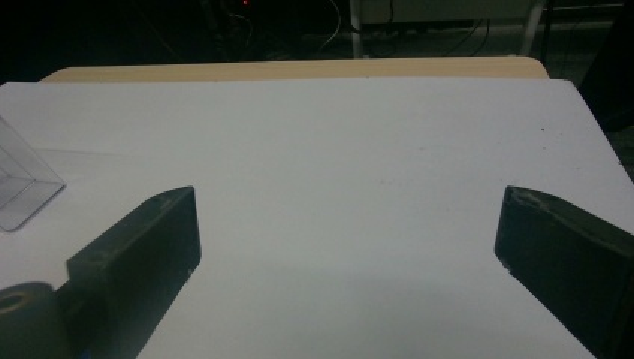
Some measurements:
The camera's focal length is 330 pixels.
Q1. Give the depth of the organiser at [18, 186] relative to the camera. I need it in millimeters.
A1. 281 millimeters

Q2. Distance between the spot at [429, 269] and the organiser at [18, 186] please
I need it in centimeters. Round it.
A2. 34 centimeters

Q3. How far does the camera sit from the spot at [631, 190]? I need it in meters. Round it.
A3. 0.22 meters

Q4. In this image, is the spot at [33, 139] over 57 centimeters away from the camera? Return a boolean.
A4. false

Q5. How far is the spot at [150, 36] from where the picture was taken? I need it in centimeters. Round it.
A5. 143 centimeters

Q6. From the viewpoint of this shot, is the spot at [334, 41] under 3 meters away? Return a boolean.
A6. true

